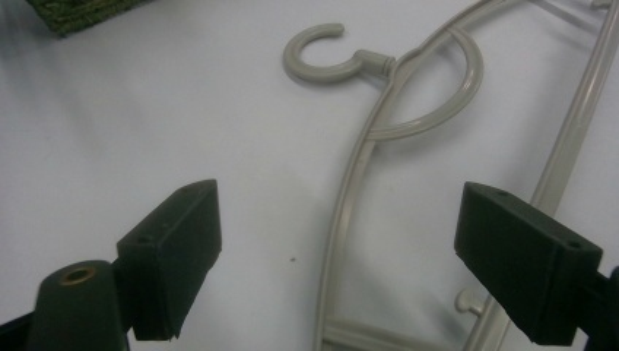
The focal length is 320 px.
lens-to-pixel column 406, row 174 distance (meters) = 0.18
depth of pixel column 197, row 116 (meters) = 0.21
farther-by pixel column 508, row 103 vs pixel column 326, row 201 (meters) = 0.03
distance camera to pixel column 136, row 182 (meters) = 0.19
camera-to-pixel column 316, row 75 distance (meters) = 0.22
